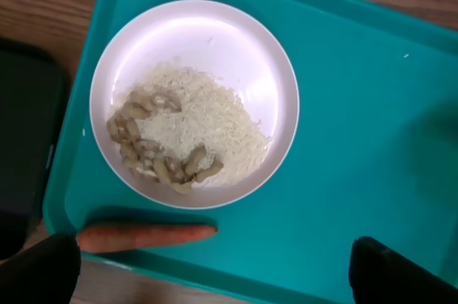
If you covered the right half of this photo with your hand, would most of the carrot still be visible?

yes

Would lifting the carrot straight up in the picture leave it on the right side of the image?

no

